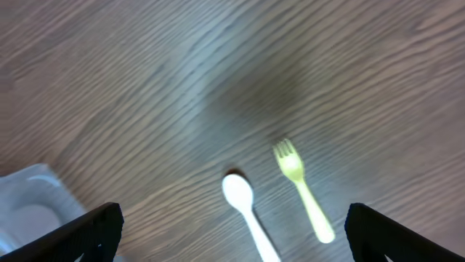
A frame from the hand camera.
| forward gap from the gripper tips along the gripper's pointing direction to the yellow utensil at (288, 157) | 0.170 metres |
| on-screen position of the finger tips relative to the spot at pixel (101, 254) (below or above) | above |
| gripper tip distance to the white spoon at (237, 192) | 0.202 metres |
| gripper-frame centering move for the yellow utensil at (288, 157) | 0.067 metres right, then 0.074 metres down |
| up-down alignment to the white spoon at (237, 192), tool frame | 0.121 metres down |
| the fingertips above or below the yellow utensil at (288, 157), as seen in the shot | below |
